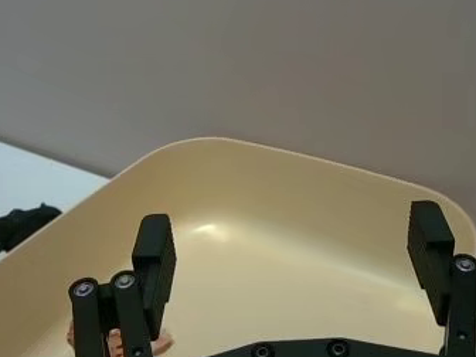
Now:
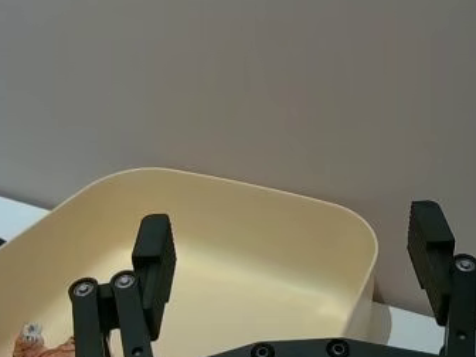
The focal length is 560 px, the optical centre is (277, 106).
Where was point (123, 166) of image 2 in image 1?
[181, 135]
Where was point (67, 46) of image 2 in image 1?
[121, 3]
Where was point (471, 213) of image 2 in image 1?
out of view
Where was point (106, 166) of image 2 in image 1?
[163, 134]
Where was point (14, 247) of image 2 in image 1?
[67, 221]
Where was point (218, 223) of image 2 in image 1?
[284, 200]
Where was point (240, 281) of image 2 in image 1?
[307, 264]
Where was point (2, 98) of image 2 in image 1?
[53, 60]
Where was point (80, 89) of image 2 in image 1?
[135, 51]
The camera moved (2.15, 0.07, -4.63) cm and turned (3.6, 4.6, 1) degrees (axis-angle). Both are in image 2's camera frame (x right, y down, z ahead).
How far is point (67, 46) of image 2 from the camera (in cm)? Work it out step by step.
Match in image 1: (121, 3)
Lens distortion: small
Corrected for the turn = (121, 3) rotated by (-3.6, -4.6, -1) degrees = (72, 40)
Shift in y = 40 - 46 = -6 px, too small to triangulate
Estimated depth ~ 46.2 cm
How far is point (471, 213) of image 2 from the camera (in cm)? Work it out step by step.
Match in image 1: out of view, so can't triangulate
Estimated depth ~ 36.8 cm
